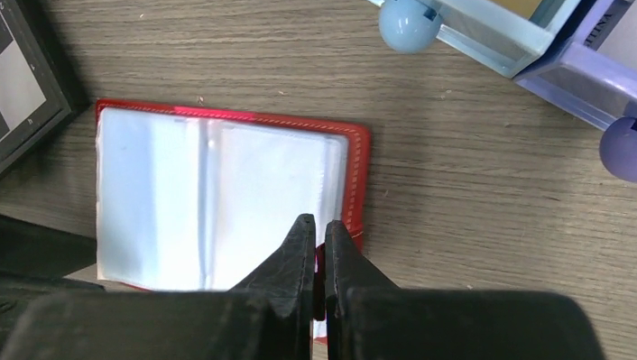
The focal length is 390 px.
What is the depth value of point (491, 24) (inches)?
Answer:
3 in
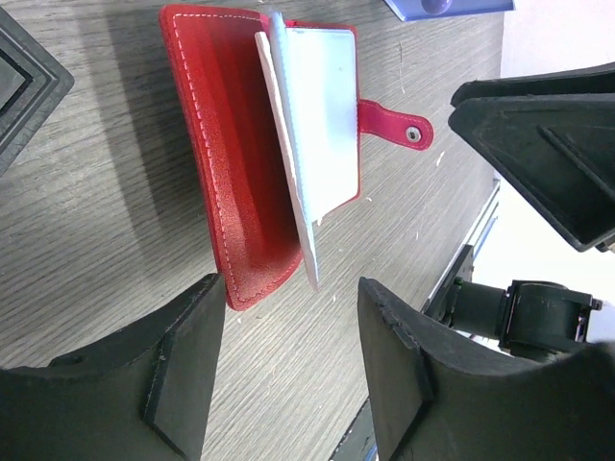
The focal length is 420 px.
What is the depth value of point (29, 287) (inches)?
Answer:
5 in
